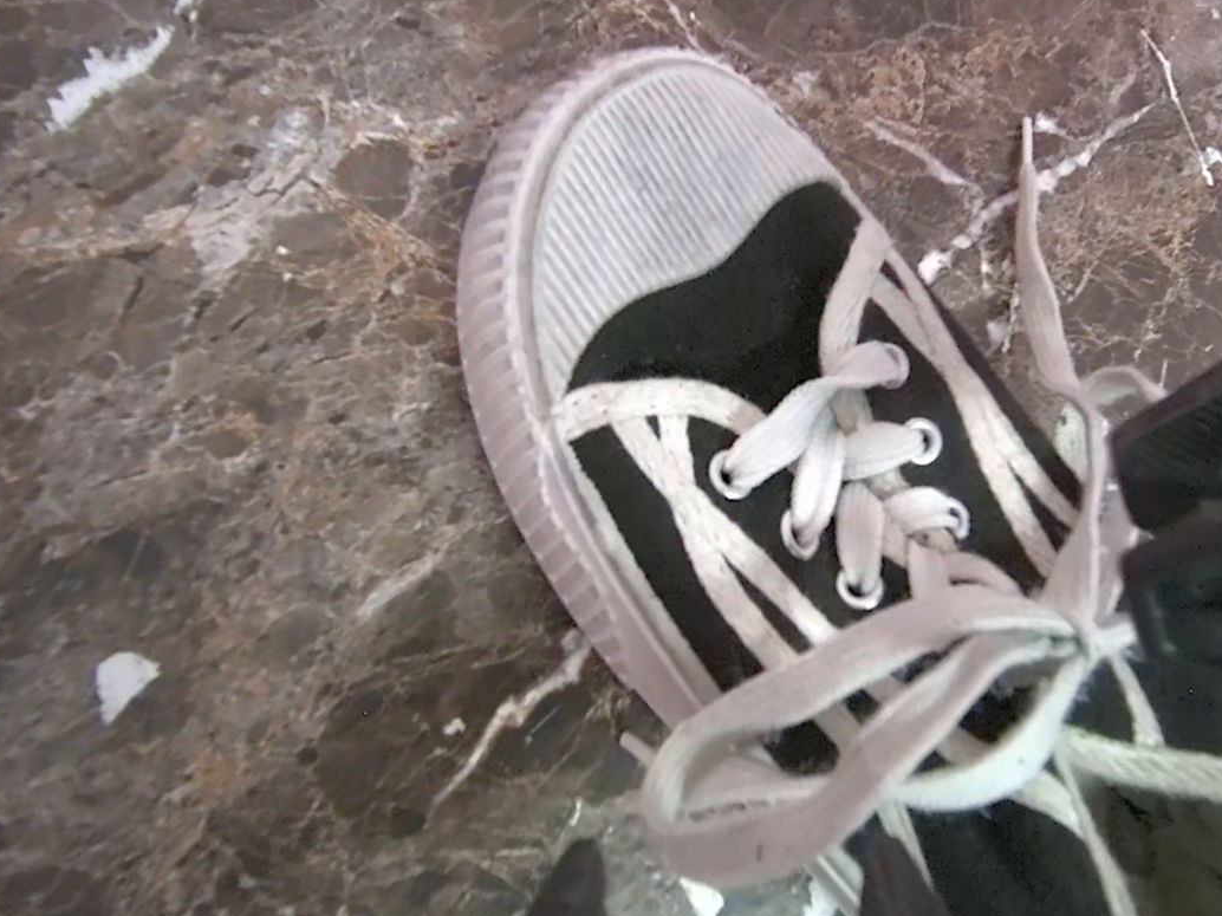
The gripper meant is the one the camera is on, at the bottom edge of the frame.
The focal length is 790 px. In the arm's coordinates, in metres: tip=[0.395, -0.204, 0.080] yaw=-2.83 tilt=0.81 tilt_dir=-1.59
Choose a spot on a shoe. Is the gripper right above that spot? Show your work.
Shoe: at (819, 539)
Spot straight below the gripper: (671, 853)
Error right in the picture ≈ 0.029 m
Error up in the picture ≈ 0.044 m
Picture right, in the arm's axes = (cos(yaw), sin(yaw)) = (cos(-2.83), sin(-2.83)) = (-0.952, -0.307)
Picture up, in the arm's axes = (-sin(yaw), cos(yaw)) = (0.307, -0.952)
Move = error right × picture right + error up × picture up = 0.029 × (-0.952, -0.307) + 0.044 × (0.307, -0.952) = (-0.014, -0.051) m
Target = tip + move = (0.395, -0.204) + (-0.014, -0.051) = (0.381, -0.255) m
Length of the move = √((-0.014)² + (-0.051)²) = 0.053 m
Lined up (within 0.02 m)? 0.053 ≥ 0.02, so no
